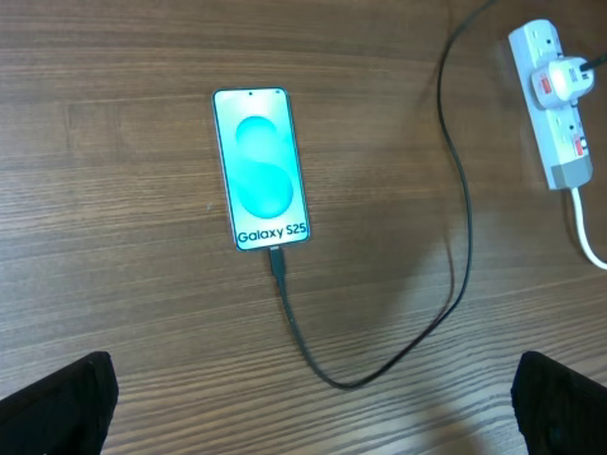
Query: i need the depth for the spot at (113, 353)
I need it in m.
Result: The camera is 0.334 meters from the spot at (113, 353).
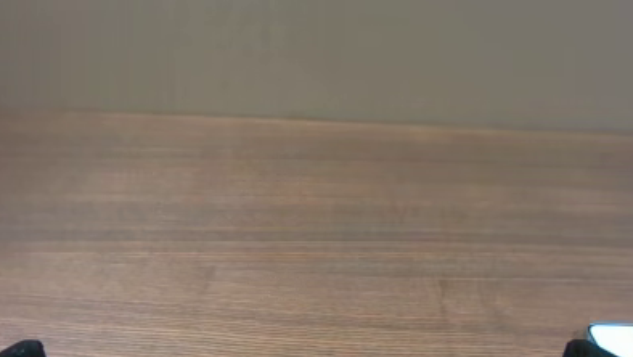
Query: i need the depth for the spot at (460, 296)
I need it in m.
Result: The camera is 0.367 meters from the spot at (460, 296).
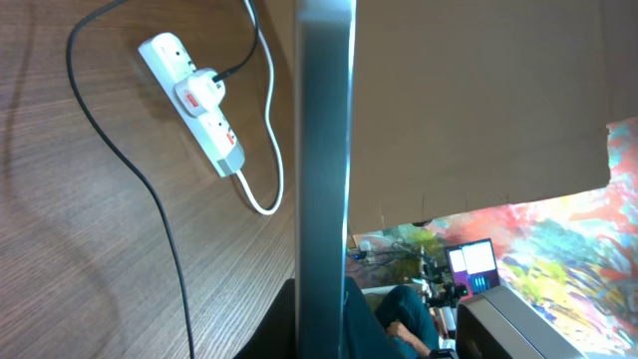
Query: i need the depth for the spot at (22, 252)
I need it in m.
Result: The camera is 0.251 meters from the spot at (22, 252).
